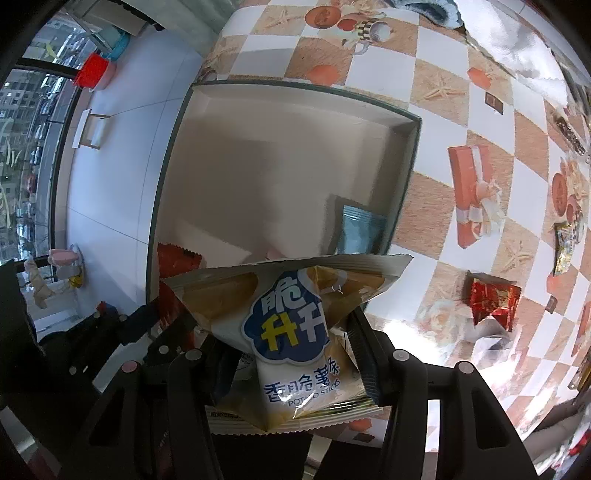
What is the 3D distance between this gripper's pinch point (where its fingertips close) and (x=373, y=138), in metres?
0.14

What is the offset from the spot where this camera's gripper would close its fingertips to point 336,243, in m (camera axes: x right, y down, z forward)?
(0.030, -0.043, 0.050)

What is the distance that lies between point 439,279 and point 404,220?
0.06m

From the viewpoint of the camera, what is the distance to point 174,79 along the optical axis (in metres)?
0.71

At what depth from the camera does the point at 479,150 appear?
0.14m

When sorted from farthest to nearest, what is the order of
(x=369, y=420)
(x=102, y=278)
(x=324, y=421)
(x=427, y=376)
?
(x=102, y=278)
(x=369, y=420)
(x=324, y=421)
(x=427, y=376)

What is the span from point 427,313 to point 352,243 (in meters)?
0.10

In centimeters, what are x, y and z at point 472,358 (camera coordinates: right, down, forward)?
(18.1, 11.0, 16.5)

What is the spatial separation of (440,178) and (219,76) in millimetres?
244

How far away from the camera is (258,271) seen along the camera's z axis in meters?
0.09

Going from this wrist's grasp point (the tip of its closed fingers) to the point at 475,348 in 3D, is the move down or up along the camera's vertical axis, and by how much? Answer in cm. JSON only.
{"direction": "down", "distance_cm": 6.2}

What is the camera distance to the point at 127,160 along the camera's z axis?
820 millimetres

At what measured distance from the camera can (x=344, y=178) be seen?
6.73 inches

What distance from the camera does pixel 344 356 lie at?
9.0cm

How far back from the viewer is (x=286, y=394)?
0.07 metres

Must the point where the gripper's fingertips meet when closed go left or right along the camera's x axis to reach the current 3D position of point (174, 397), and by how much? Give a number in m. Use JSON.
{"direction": "left", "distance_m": 0.039}

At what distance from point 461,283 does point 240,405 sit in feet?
0.64

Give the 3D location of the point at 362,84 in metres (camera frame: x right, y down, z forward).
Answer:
(0.059, -0.151, 0.159)

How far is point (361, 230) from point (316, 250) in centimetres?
4.0

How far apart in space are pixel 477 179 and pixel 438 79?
104 millimetres

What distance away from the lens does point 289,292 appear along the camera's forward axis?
83mm

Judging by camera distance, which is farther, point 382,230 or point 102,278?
point 102,278

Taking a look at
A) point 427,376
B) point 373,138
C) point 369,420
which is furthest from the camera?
point 369,420

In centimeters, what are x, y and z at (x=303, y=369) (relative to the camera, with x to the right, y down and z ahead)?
(0.2, 4.3, 7.6)

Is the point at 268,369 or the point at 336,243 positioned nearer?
the point at 268,369

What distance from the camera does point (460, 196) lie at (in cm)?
15.6

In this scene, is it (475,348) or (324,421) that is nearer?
(324,421)
